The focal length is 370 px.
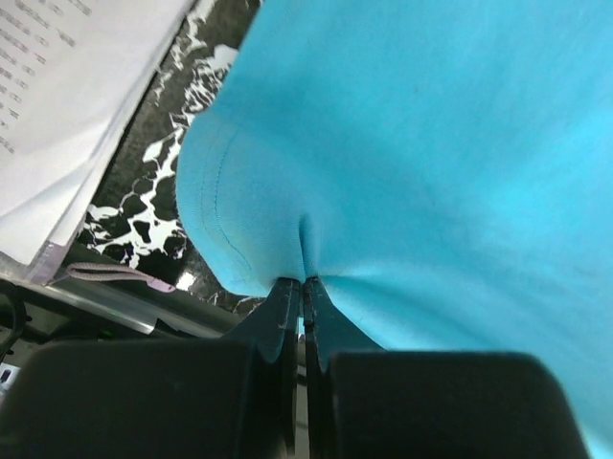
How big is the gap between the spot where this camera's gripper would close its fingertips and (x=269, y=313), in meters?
0.05

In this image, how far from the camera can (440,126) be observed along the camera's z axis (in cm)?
21.1

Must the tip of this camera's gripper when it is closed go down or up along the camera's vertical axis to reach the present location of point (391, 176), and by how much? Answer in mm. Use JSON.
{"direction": "up", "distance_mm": 52}

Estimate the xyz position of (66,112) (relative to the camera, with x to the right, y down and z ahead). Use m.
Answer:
(-0.120, -0.060, 0.184)

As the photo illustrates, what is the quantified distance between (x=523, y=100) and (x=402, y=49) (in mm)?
80

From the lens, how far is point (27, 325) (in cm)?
26.1

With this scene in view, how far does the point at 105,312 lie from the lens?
26.8cm

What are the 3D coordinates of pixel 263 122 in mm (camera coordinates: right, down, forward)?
(-22, -56, 188)

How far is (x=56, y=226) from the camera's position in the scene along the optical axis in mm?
213

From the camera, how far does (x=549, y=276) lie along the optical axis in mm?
250

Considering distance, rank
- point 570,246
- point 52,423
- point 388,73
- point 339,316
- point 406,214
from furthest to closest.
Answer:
point 570,246
point 406,214
point 388,73
point 339,316
point 52,423

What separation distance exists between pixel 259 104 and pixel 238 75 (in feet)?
0.06

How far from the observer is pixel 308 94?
0.19m

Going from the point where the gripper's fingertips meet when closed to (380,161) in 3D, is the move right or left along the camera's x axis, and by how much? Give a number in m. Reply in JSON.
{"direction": "right", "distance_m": 0.043}

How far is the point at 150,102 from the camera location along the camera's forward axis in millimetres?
195

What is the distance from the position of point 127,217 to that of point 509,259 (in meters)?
0.25

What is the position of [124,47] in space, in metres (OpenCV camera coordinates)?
(-0.086, -0.087, 0.173)

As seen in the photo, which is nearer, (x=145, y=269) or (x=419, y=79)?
(x=419, y=79)

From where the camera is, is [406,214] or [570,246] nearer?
[406,214]

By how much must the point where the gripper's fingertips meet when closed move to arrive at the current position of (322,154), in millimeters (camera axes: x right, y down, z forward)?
(10, -61, 51)

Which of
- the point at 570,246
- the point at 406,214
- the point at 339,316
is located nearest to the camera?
the point at 339,316

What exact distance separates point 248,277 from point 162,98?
0.367 ft

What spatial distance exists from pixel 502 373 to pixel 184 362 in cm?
3.0

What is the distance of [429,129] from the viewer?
211 millimetres

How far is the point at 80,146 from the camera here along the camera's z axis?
190 mm

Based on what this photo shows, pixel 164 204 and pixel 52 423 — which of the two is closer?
pixel 52 423

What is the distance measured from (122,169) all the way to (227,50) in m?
0.09
